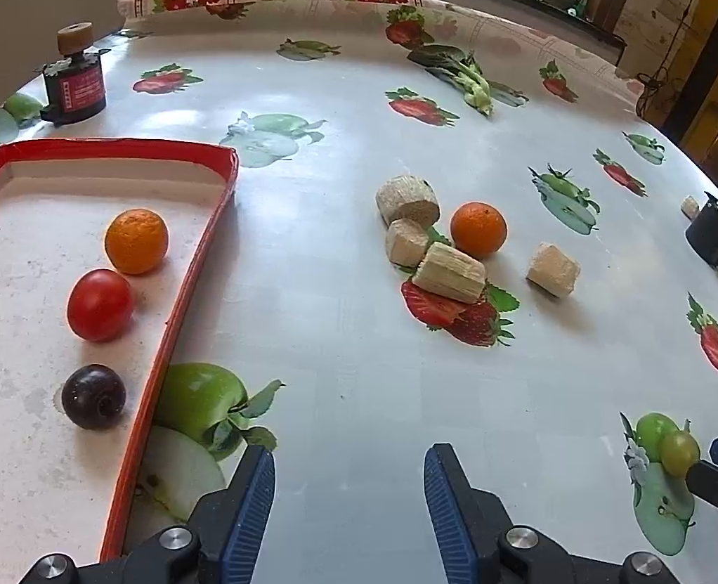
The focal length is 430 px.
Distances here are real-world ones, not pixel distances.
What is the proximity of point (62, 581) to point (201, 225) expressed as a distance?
218 millimetres

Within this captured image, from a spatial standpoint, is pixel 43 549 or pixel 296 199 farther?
pixel 296 199

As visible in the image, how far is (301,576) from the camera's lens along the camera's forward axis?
0.445 feet

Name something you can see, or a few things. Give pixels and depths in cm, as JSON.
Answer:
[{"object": "cork", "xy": [74, 37], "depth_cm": 26.6}, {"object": "dark plum", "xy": [93, 397], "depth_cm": 14.3}, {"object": "red-rimmed tray", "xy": [173, 319], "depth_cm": 16.6}]

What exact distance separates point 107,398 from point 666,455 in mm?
289

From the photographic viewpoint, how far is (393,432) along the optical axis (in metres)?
0.185

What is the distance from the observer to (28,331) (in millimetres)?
174

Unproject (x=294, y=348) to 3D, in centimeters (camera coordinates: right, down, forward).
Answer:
(-3.1, 2.7, 20.3)

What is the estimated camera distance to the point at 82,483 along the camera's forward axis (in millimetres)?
136

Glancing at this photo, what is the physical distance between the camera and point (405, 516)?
160 mm

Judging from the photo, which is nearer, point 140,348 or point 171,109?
point 140,348

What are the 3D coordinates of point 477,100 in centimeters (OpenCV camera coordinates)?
(13.4, -22.2, 44.9)

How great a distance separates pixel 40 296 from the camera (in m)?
0.189

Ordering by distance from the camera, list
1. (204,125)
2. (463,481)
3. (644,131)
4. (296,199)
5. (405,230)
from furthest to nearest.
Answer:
(644,131) > (204,125) > (296,199) > (405,230) > (463,481)

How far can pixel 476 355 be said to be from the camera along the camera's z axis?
0.730ft

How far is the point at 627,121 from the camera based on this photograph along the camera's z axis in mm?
622

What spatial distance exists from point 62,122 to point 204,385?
31.9cm

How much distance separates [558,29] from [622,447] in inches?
56.40
